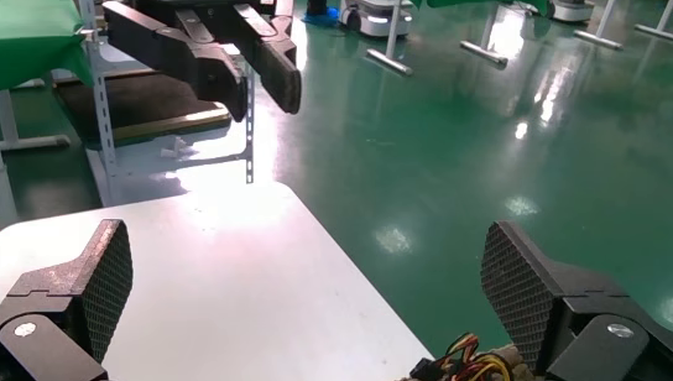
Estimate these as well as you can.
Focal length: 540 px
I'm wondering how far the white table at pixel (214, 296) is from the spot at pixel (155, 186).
0.94m
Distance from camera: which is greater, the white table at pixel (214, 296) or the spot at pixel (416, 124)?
the spot at pixel (416, 124)
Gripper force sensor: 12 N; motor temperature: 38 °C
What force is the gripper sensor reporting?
12 N
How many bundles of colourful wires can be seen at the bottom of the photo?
There is one bundle of colourful wires.
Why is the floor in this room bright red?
The floor isn't red; it is a shiny green.
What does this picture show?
Black robot gripper jaws are seen beside a plain white tabletop, with another black gripper above, some colourful wires at the bottom, and a glossy floor with metal stands behind.
